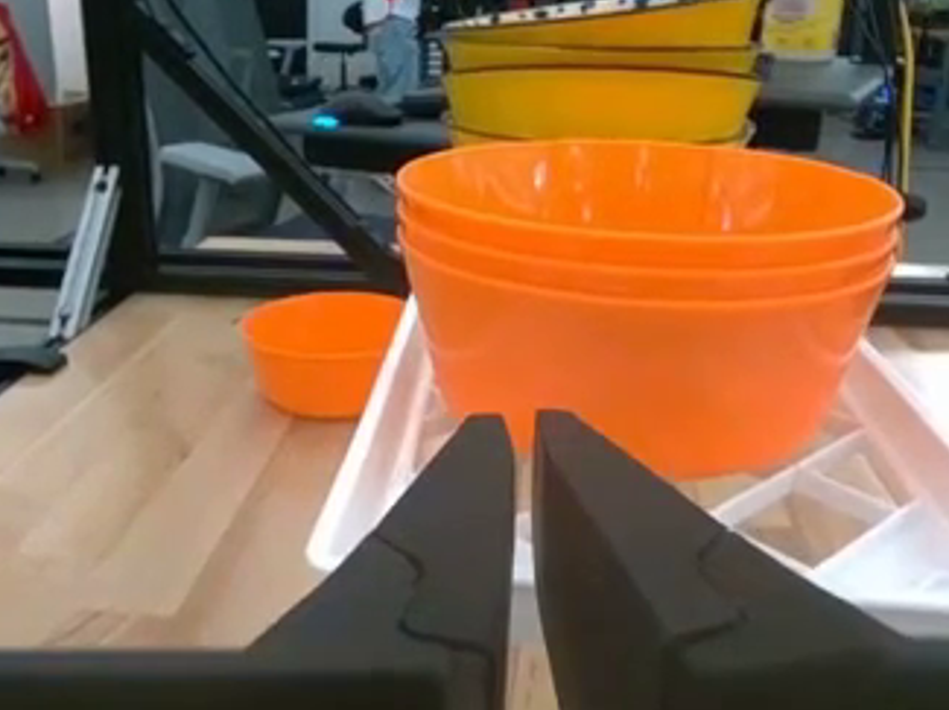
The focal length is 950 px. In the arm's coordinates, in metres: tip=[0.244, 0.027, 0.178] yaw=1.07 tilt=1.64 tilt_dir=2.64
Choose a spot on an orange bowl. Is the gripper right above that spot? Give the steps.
Orange bowl: at (705, 381)
Spot straight below the gripper: below the picture
Gap right in the picture ≈ 0.043 m
Gap up in the picture ≈ 0.074 m
Picture right, in the arm's axes = (cos(yaw), sin(yaw)) = (cos(1.07), sin(1.07)) = (0.480, 0.877)
Picture up, in the arm's axes = (-sin(yaw), cos(yaw)) = (-0.877, 0.480)
Move = gap right × picture right + gap up × picture up = 0.043 × (0.480, 0.877) + 0.074 × (-0.877, 0.480) = (-0.044, 0.073) m
New position = tip + move = (0.244, 0.027) + (-0.044, 0.073) = (0.200, 0.100) m
Length of the move = √((-0.044)² + 0.073²) = 0.085 m
Lined up (within 0.02 m)? 0.085 ≥ 0.02, so no
